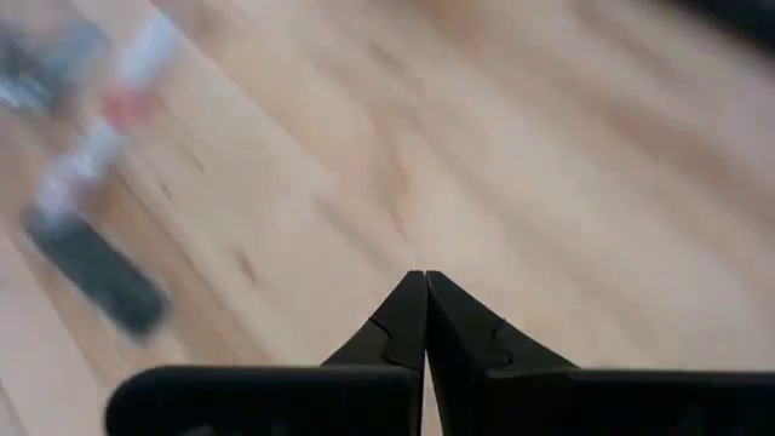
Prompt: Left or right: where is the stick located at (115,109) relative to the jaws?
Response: Going by the photo, left.

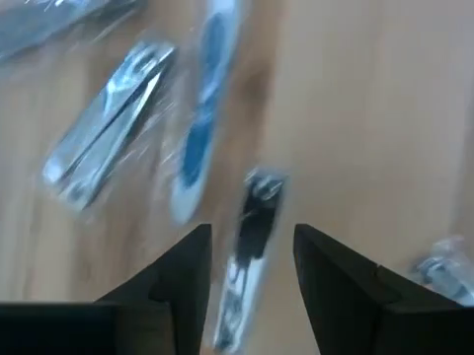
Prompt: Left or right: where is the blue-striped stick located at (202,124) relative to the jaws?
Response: Going by the photo, left.

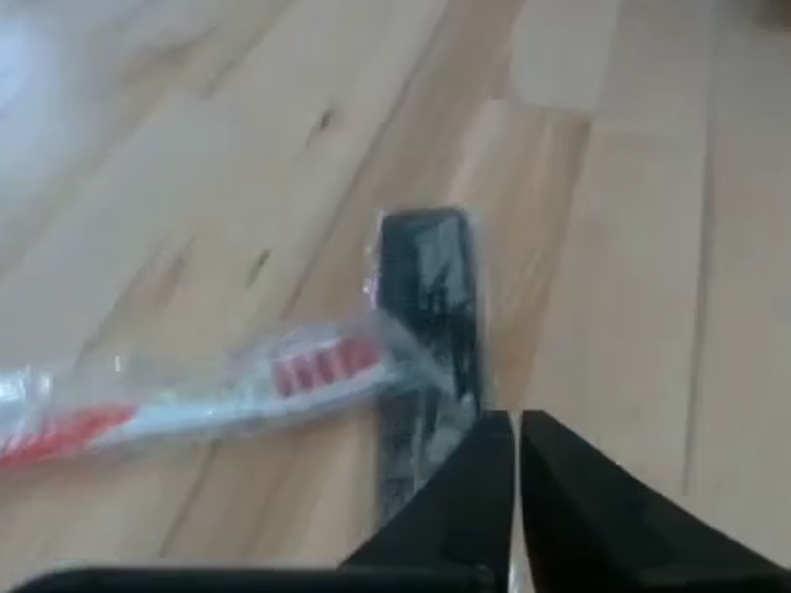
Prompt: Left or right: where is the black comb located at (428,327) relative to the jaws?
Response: Going by the photo, left.

